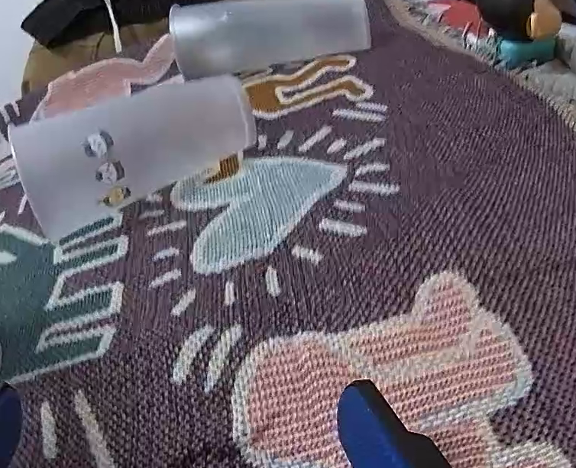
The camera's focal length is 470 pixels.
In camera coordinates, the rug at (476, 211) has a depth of 22.6 centimetres.
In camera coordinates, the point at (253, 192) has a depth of 28.8 centimetres.
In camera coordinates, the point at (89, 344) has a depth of 21.4 centimetres.
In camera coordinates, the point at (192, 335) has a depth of 20.3 centimetres.
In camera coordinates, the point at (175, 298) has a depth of 23.0 centimetres.
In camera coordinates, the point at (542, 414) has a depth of 14.4 centimetres.
